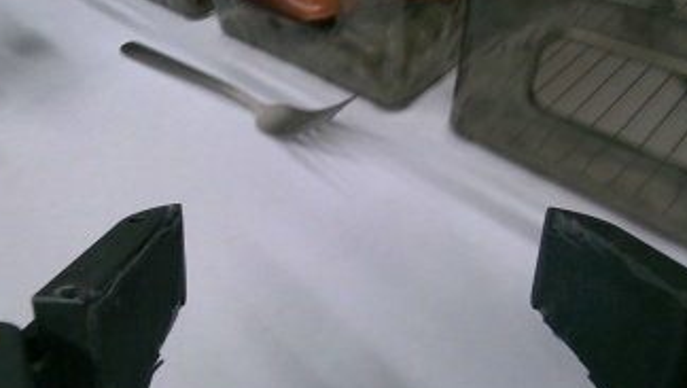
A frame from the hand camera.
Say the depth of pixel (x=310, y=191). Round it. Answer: 20 cm.
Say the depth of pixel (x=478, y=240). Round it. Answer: 18 cm.
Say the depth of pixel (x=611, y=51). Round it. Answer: 15 cm.
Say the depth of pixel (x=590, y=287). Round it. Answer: 8 cm.
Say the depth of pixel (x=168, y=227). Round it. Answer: 8 cm.
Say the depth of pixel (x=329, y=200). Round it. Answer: 19 cm.
